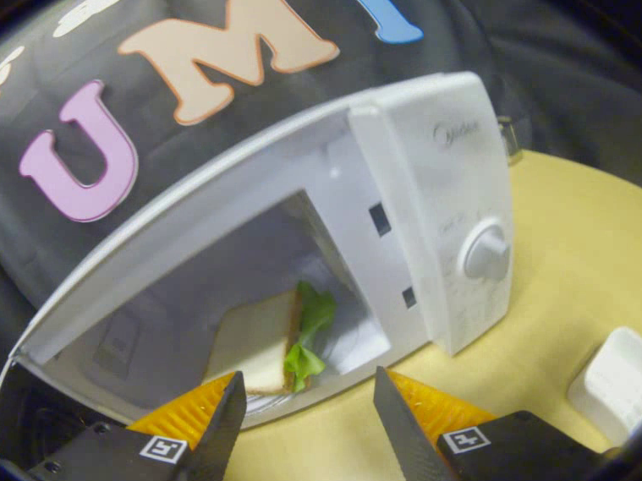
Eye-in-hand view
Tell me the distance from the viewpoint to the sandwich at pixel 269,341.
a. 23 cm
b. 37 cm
a. 23 cm
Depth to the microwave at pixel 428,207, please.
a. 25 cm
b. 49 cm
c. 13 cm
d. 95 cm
c. 13 cm
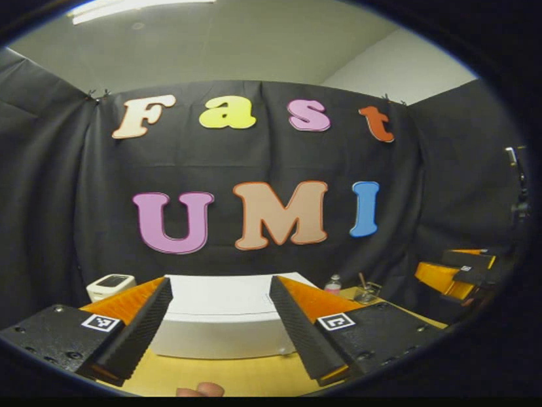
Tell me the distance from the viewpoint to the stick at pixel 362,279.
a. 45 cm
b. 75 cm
b. 75 cm
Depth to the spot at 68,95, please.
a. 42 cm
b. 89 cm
a. 42 cm
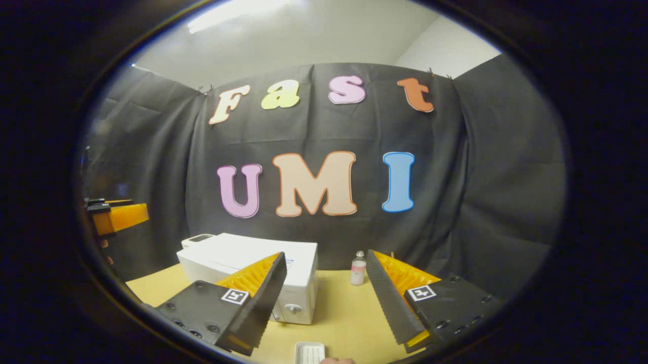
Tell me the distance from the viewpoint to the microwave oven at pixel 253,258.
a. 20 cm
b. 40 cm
b. 40 cm
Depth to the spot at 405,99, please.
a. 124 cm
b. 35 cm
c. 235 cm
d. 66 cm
d. 66 cm
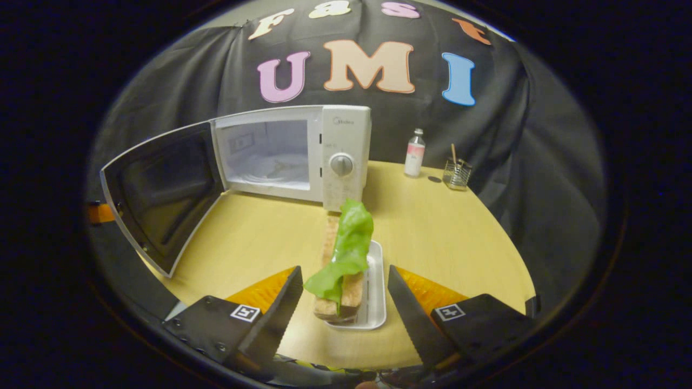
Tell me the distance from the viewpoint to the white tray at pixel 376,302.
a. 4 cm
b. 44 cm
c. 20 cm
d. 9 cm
c. 20 cm
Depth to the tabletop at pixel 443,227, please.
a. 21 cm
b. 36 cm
b. 36 cm
